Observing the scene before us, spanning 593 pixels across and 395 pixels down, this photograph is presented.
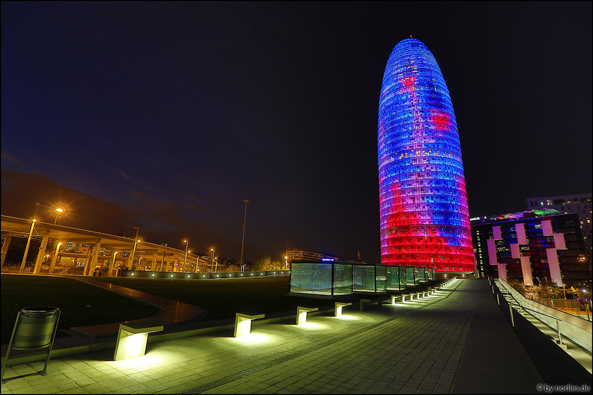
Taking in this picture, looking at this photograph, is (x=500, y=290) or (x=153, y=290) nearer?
(x=153, y=290)

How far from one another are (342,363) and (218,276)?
155 feet

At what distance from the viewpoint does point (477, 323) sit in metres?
12.7

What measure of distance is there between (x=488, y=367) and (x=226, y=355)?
607 cm

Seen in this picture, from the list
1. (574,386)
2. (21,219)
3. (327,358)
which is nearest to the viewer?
(574,386)

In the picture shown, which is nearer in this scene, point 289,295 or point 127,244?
point 289,295

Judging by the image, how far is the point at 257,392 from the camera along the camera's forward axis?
17.5 ft

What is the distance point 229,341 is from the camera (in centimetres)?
893

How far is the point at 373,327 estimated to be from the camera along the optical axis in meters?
12.3

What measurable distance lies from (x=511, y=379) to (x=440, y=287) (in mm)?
43638

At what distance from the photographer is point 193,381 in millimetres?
5758

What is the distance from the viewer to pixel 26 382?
17.3ft

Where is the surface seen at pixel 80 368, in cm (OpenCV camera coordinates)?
(-473, 374, 617)

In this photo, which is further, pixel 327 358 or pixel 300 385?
pixel 327 358

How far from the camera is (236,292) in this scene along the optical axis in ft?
81.5

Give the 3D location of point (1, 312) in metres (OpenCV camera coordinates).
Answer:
(-11.22, 4.39, 10.69)

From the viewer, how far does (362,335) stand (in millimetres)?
10625

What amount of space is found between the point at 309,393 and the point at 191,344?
14.9ft

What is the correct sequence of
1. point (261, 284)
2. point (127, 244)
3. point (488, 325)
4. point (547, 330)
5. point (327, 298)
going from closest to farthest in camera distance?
point (488, 325), point (547, 330), point (327, 298), point (261, 284), point (127, 244)

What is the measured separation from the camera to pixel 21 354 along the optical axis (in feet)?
20.3

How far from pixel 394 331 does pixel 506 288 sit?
39481 millimetres

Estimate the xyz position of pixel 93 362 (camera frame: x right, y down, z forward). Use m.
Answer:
(-4.72, 3.84, 6.55)

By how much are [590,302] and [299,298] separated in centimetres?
1671
